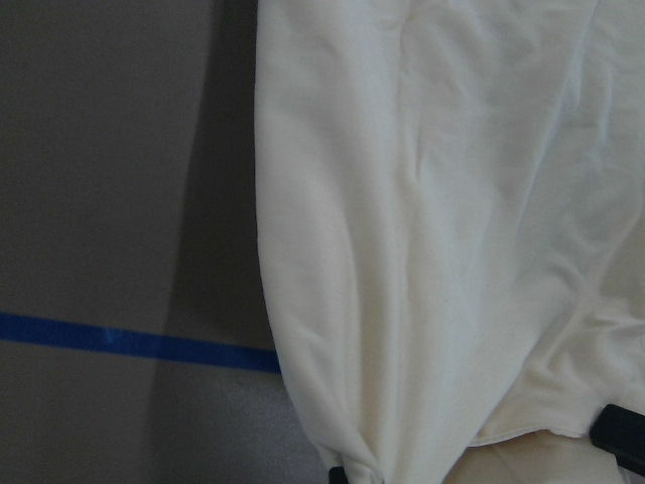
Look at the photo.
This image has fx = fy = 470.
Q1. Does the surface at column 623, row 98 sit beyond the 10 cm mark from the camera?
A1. yes

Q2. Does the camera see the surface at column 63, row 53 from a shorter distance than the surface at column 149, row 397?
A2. yes

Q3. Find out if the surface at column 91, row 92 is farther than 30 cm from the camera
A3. no

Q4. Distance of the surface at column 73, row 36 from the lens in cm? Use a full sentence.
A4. Relative to the camera, the surface at column 73, row 36 sits at a depth of 16.3 cm.

